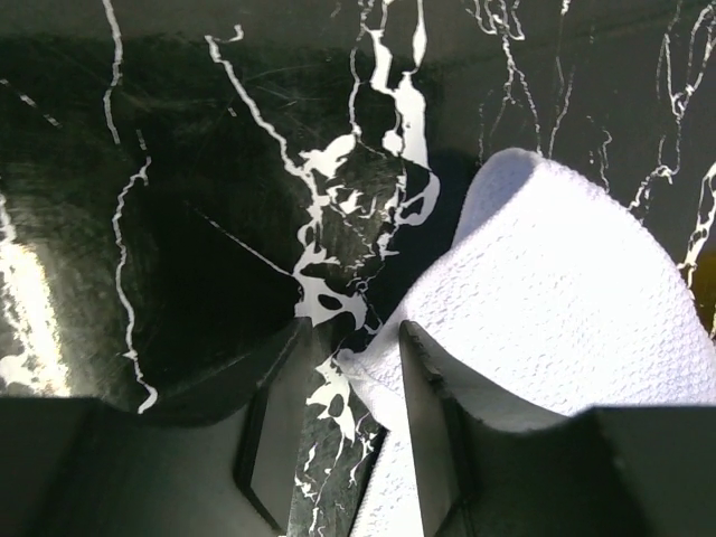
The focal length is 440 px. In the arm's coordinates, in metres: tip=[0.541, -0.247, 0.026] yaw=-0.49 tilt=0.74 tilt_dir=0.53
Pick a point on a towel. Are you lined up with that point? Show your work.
Towel: at (553, 293)
Where the gripper would land, going straight down: (341, 319)
Offset right in the picture ≈ 0.072 m
Offset up in the picture ≈ 0.010 m
Picture right, in the arm's axes = (cos(yaw), sin(yaw)) = (cos(-0.49), sin(-0.49)) = (0.882, -0.471)
Picture up, in the arm's axes = (-sin(yaw), cos(yaw)) = (0.471, 0.882)
Move = offset right × picture right + offset up × picture up = 0.072 × (0.882, -0.471) + 0.010 × (0.471, 0.882) = (0.068, -0.025) m
Goal = tip + move = (0.541, -0.247) + (0.068, -0.025) = (0.609, -0.272) m
Length of the move = √(0.068² + (-0.025)²) = 0.072 m
Lined up (within 0.02 m)? 0.072 ≥ 0.02, so no
